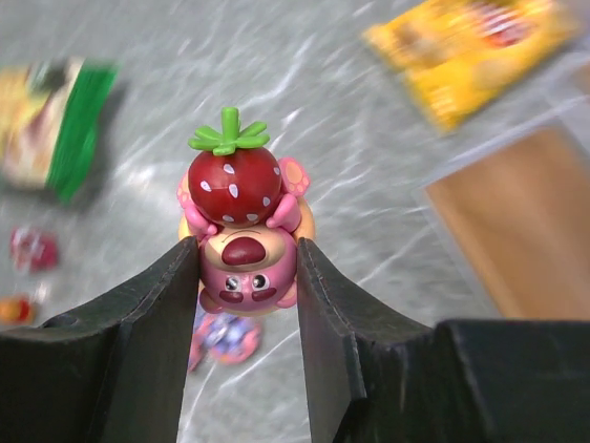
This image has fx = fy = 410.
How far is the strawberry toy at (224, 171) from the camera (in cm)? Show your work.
Physical size ≈ 2.8 cm
Opposite edges: (188, 184), (272, 155)
Size in the image = √((272 − 188)² + (184 − 155)²) = 89 px
Depth = focal length × physical size / size in the image = 410 × 2.8 / 89 = 12.9 cm
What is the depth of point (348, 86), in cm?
53.8
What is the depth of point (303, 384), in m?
0.44
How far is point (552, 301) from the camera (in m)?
0.45
